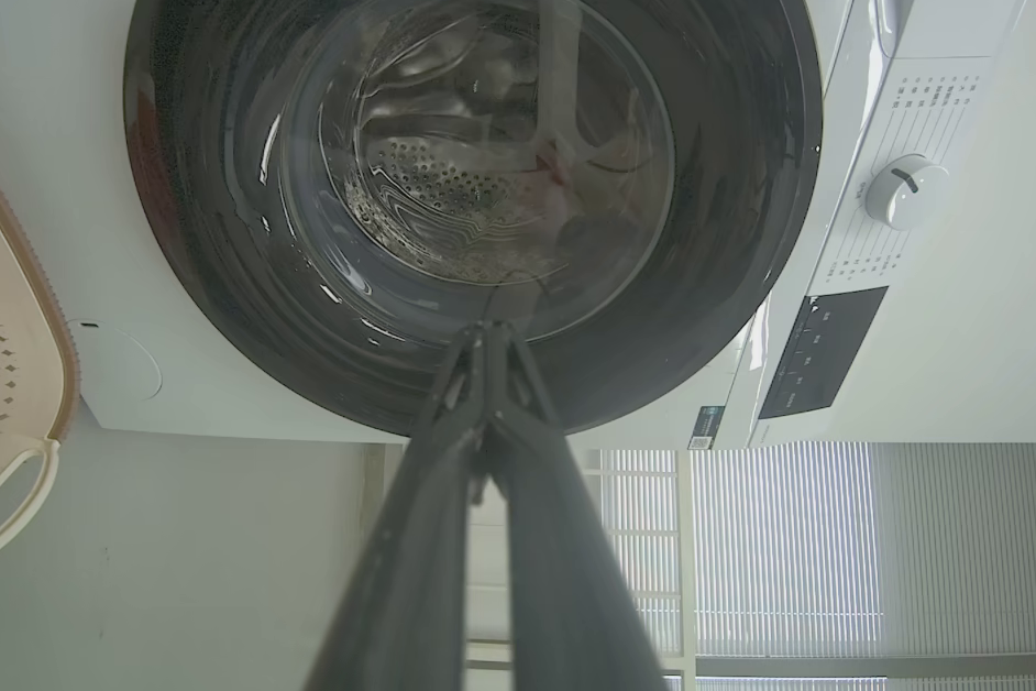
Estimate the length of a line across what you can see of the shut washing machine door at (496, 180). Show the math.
Physical size ≈ 49.8 cm
Edge pixels: (135, 180), (814, 180)
Size in pixels = 814 - 135 = 679 px
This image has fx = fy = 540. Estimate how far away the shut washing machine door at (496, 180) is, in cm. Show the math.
Depth = focal length * physical size / size in pixels = 540 * 49.8 / 679 = 39.6 cm
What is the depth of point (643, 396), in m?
0.483
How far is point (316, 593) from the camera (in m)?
1.321
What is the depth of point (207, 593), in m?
0.895
